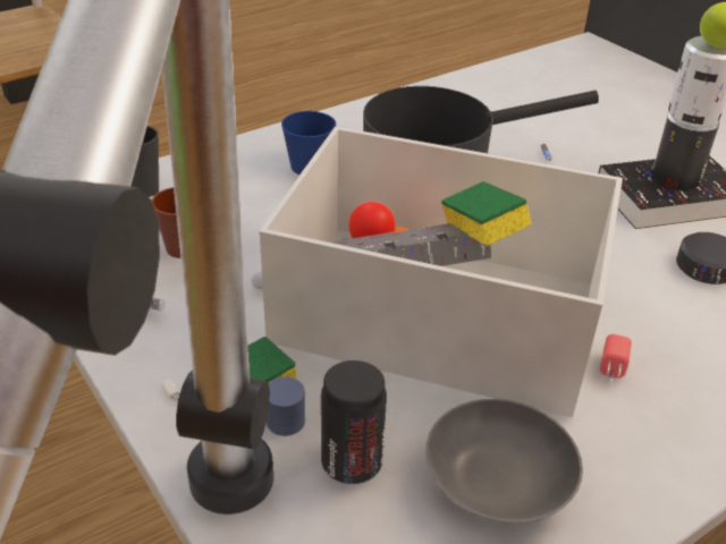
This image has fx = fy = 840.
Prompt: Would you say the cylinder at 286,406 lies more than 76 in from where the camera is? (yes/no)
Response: no

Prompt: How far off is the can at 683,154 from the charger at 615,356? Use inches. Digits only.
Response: 16.1

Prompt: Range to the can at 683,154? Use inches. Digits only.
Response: 49.3

